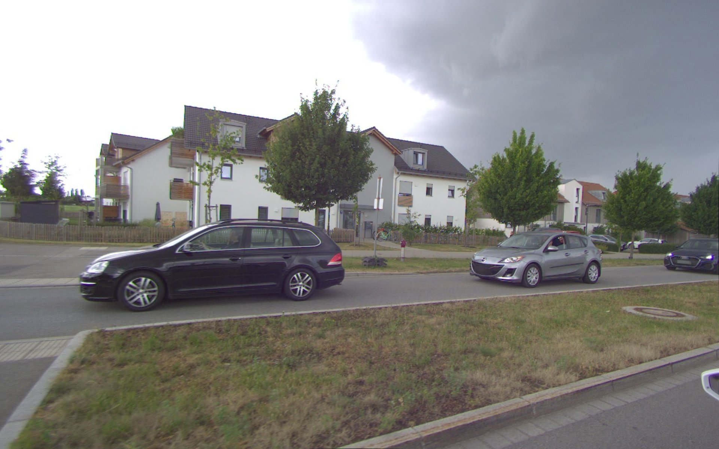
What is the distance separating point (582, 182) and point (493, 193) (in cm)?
5571

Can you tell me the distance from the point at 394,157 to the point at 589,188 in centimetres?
4461

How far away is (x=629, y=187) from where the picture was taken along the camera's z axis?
25316mm

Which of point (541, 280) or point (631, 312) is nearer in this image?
point (631, 312)

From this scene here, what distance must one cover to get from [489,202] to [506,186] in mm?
1265

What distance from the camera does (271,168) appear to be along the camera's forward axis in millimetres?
15236

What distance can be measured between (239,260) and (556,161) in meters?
17.8

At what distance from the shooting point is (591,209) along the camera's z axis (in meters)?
60.0

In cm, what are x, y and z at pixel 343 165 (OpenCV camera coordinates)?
(-70, -221, 1364)

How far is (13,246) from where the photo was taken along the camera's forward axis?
13.5 m

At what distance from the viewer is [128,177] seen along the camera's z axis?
3434 cm

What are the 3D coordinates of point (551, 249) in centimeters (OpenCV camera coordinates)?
(520, 59, 1013)

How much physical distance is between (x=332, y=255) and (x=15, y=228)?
75.6 ft

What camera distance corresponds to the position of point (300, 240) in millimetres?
7072

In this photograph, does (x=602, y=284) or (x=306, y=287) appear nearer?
(x=306, y=287)

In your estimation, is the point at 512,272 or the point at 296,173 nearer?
the point at 512,272

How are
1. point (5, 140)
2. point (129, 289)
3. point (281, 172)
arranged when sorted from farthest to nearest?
point (5, 140), point (281, 172), point (129, 289)

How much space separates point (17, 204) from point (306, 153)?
3395 centimetres

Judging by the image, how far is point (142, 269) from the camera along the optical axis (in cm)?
573

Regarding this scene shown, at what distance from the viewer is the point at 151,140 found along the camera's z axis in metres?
35.0

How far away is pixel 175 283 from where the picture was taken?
598 centimetres

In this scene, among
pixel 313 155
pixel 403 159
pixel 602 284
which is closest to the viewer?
pixel 602 284

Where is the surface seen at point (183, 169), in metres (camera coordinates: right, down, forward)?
(-18.15, -5.59, 37.36)
